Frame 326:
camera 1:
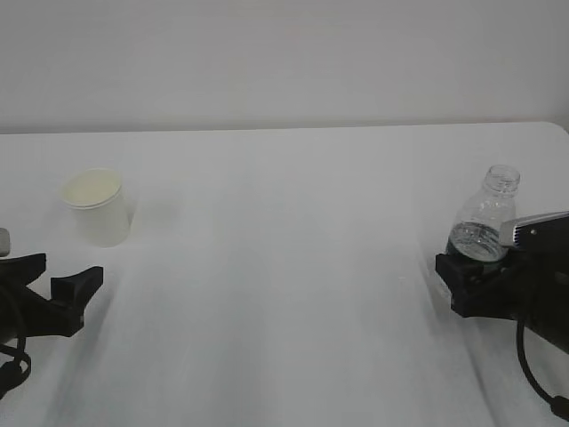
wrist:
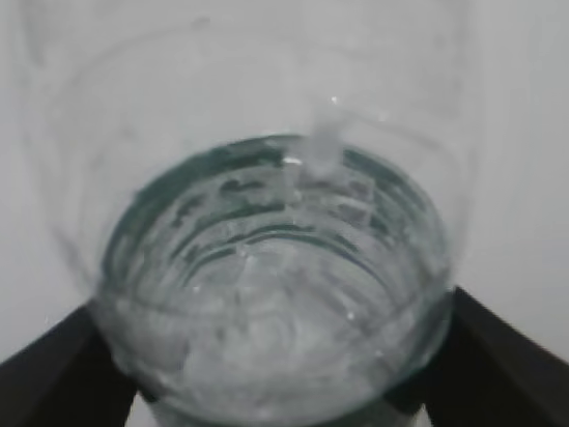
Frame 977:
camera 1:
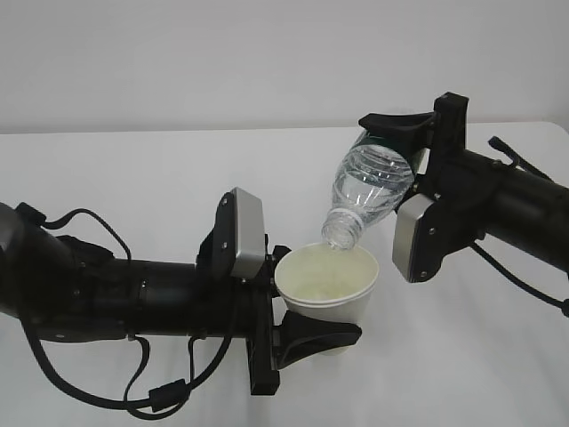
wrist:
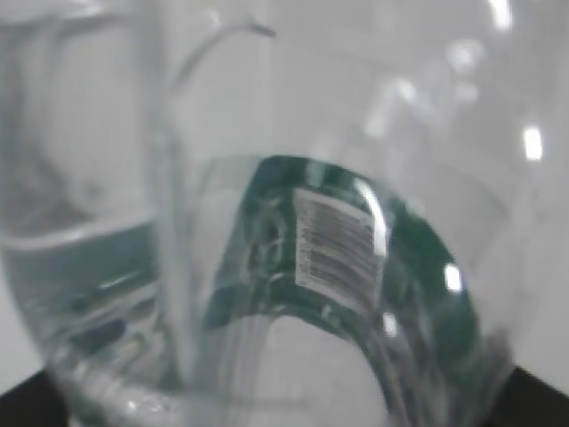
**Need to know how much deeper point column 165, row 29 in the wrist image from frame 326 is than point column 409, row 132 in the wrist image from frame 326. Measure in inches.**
3.1

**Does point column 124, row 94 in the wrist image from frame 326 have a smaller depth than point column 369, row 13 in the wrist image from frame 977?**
yes

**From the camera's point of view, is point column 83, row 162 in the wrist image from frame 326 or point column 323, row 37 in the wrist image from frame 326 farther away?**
point column 323, row 37 in the wrist image from frame 326

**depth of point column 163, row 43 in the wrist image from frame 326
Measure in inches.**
11.7

